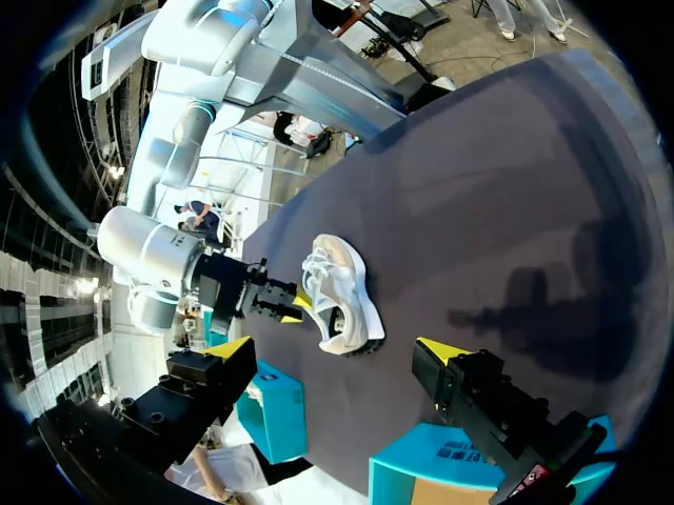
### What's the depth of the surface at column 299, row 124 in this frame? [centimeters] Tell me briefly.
Roughly 218.2 centimetres from the viewpoint.

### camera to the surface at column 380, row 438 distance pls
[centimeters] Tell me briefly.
Depth: 36.4 centimetres.

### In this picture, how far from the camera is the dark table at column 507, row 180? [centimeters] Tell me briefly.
It's 26.1 centimetres away.

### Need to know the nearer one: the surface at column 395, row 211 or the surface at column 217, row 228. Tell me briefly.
Pretty sure it's the surface at column 395, row 211.

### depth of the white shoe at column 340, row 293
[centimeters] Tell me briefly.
I'd say 41.1 centimetres.

